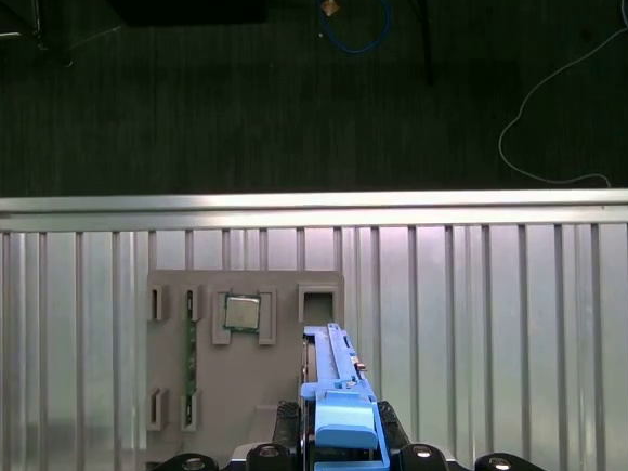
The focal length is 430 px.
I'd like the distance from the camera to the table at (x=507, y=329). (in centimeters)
about 46.0 centimeters

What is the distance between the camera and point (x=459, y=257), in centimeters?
about 46.1 centimeters

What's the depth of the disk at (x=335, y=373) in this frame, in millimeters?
about 163 millimeters

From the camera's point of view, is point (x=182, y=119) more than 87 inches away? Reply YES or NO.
NO

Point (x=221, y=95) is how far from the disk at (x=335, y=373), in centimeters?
about 126.0 centimeters

